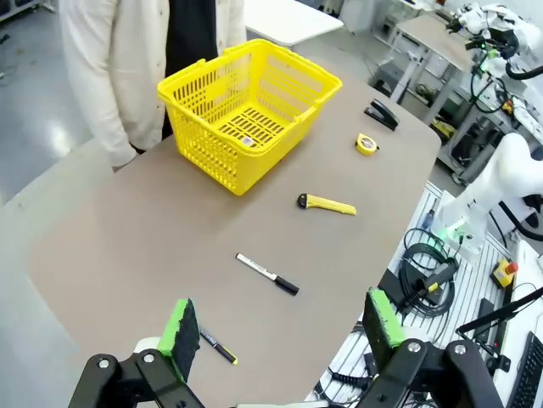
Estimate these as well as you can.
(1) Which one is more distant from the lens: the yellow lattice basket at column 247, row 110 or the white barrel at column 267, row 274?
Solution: yellow lattice basket
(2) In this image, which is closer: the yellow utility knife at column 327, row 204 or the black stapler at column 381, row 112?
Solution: yellow utility knife
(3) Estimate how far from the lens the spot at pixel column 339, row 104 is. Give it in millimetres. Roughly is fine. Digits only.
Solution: 930
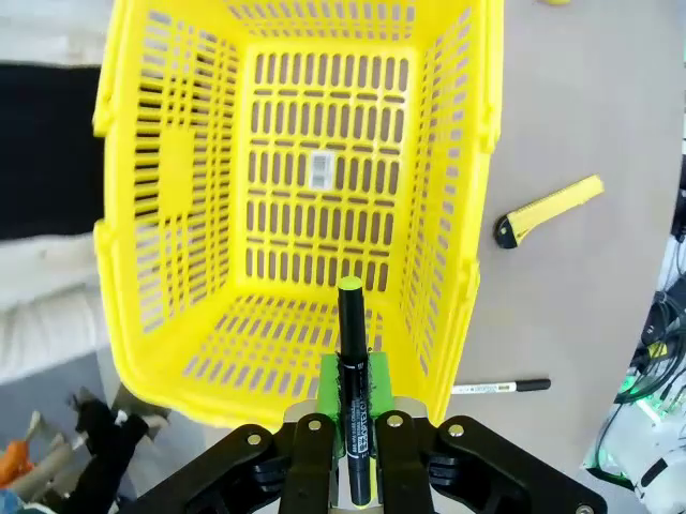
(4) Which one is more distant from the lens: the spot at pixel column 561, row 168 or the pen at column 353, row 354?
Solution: spot at pixel column 561, row 168
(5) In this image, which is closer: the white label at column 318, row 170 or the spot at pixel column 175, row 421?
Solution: white label at column 318, row 170
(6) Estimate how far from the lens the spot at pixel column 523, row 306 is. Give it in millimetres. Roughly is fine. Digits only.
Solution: 423
